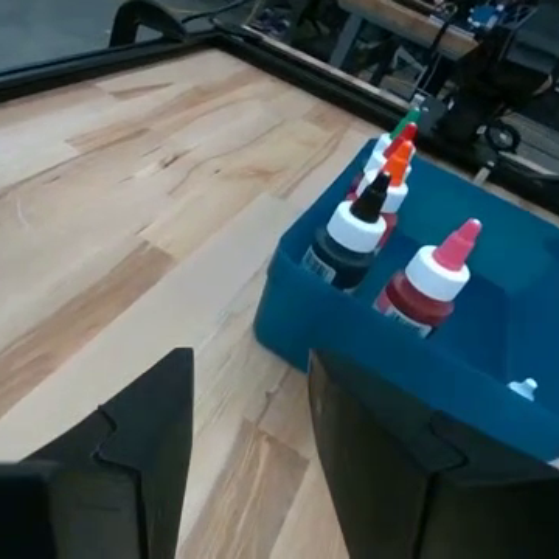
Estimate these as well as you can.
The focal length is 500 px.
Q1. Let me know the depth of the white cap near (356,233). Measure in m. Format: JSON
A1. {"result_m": 0.257}

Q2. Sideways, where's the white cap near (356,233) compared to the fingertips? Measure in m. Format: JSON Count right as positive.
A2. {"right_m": 0.064}

